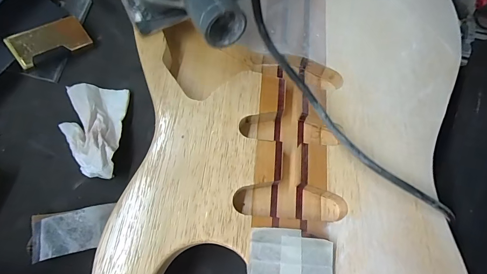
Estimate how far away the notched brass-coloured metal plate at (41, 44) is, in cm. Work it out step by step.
Edges: (12, 54), (83, 27)
True size ≈ 7.5 cm
Apparent size = √((83 − 12)² + (54 − 27)²) = 76 px
Focal length ≈ 310 px
Distance from the camera = focal length × true size / apparent size = 310 × 7.5 / 76 = 30.6 cm
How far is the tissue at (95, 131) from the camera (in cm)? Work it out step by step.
Edges: (101, 88), (83, 174)
True size ≈ 8.2 cm
Apparent size = √((101 − 83)² + (174 − 88)²) = 88 px
Distance from the camera = focal length × true size / apparent size = 310 × 8.2 / 88 = 28.9 cm
